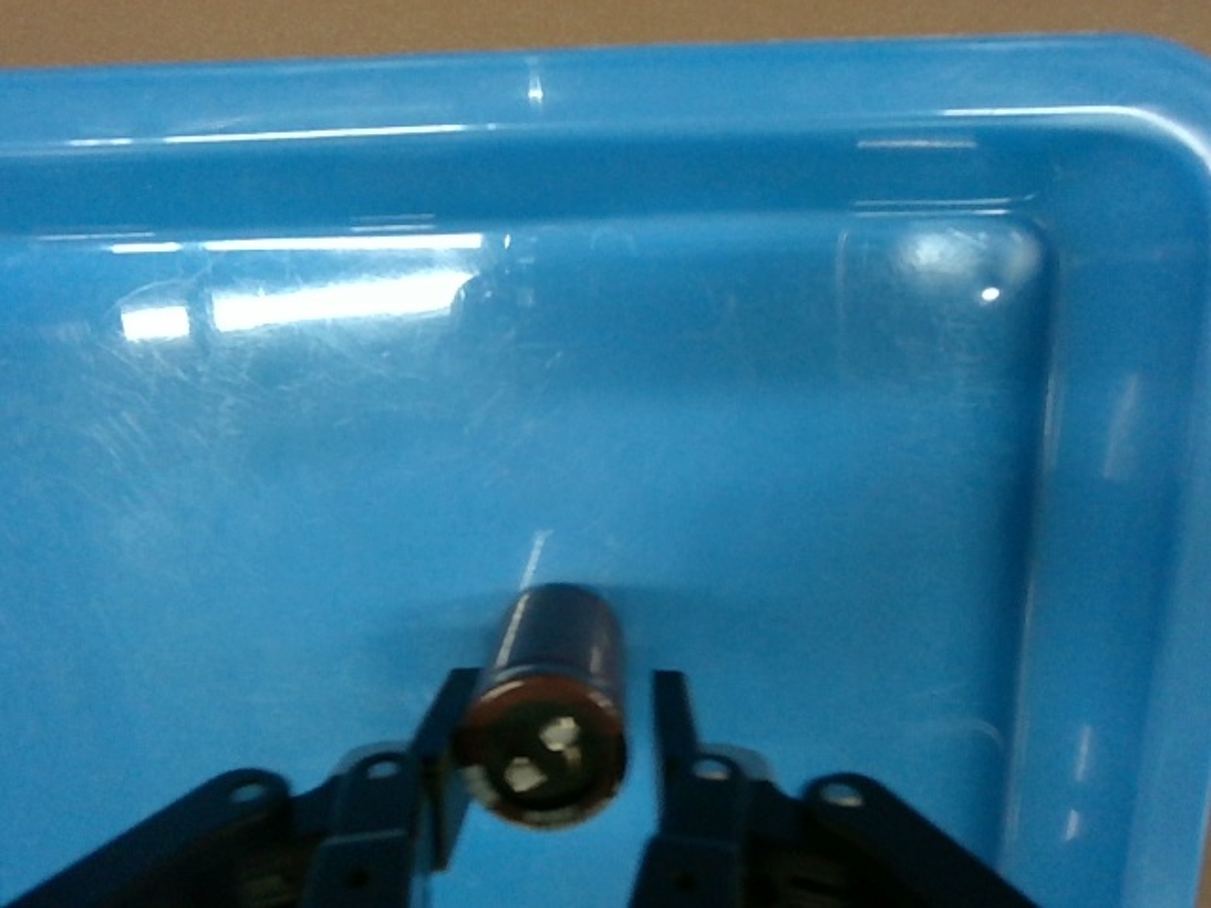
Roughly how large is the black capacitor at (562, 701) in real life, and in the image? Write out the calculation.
Real span ~ 4.7 cm
Edges: (507, 820), (608, 606)
Span in the image = sqrt((608 - 507)**2 + (820 - 606)**2) = 237 px
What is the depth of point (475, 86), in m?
0.12
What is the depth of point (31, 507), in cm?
16.2
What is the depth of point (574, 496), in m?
0.16
